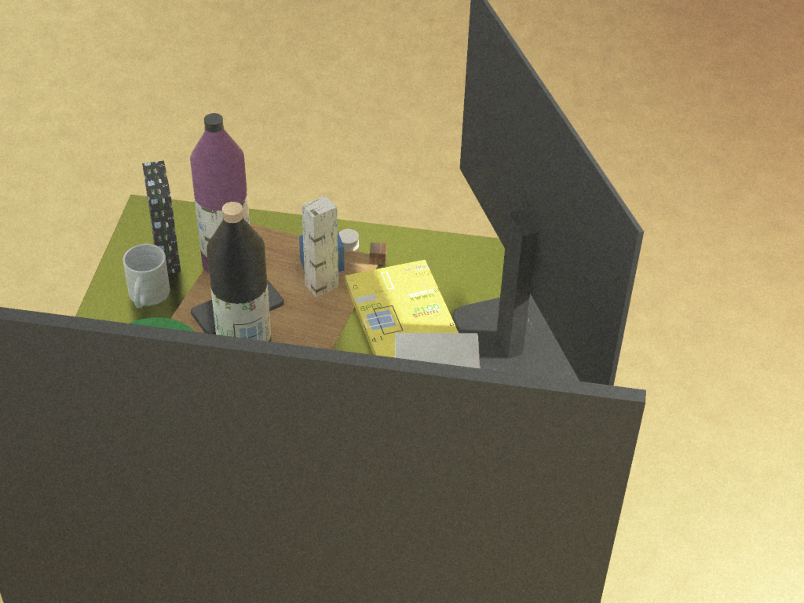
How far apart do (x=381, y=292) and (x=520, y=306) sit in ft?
0.916

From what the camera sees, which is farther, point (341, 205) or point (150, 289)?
point (341, 205)

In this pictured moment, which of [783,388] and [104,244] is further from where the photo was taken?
[104,244]

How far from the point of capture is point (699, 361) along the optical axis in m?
3.290

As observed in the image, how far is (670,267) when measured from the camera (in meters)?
3.521

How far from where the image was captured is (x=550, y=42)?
422.7 cm

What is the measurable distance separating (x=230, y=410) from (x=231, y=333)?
43.7 cm

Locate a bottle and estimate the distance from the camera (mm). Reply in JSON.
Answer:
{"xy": [216, 179], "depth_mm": 2197}

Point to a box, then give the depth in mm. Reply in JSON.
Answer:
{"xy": [320, 246], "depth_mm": 2250}

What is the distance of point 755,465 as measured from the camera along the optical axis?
3069mm

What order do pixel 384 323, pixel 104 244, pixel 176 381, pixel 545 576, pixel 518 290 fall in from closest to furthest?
pixel 176 381
pixel 545 576
pixel 518 290
pixel 384 323
pixel 104 244

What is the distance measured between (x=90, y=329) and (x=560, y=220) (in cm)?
68.6

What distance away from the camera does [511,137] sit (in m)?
2.064

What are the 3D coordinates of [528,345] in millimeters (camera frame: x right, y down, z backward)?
(208, 72, -2246)

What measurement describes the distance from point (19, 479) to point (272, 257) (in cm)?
66.7

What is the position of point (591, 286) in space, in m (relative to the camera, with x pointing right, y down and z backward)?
(0.262, -0.020, -1.883)

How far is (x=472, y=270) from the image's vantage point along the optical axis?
2383 mm

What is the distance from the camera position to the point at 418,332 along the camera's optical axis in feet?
7.377

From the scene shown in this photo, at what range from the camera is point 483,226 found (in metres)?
3.618
